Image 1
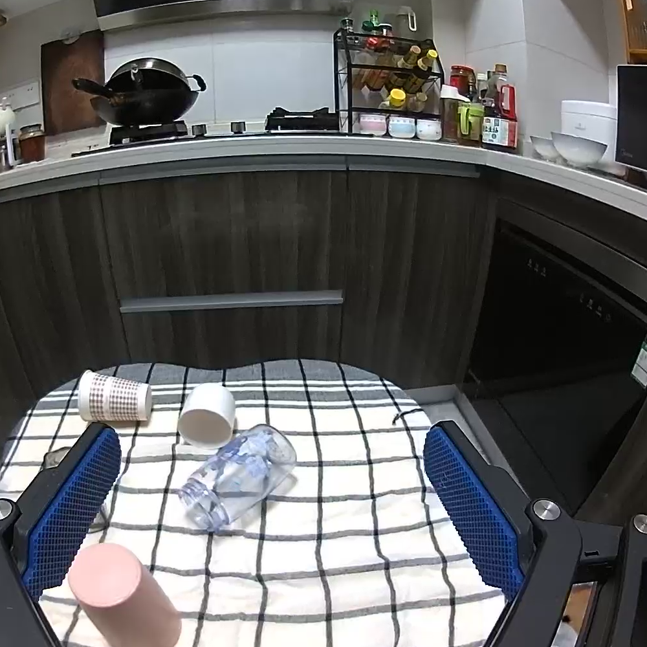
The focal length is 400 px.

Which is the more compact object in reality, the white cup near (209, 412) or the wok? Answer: white cup
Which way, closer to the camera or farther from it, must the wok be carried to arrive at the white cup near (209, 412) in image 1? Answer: closer
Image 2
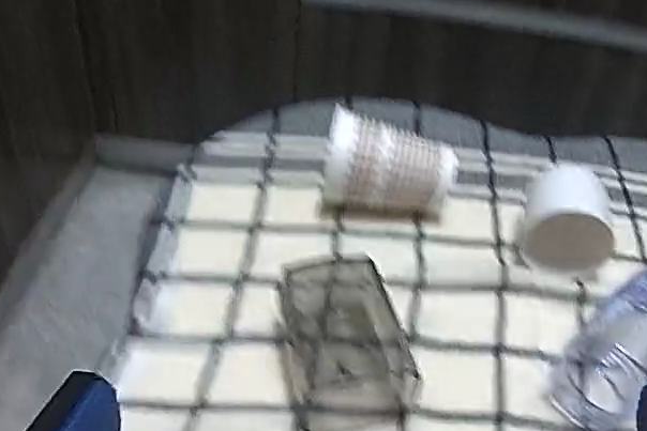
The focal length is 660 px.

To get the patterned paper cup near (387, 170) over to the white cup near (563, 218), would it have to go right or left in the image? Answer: right
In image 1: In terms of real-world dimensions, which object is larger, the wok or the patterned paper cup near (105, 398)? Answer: wok
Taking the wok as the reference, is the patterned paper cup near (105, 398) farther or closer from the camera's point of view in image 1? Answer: closer
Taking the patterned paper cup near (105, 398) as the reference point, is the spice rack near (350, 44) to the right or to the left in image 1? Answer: right
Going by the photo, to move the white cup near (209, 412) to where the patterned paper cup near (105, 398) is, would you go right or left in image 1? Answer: left
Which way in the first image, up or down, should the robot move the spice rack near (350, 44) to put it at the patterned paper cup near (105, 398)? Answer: down
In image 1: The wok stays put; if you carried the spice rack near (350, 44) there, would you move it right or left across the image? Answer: left
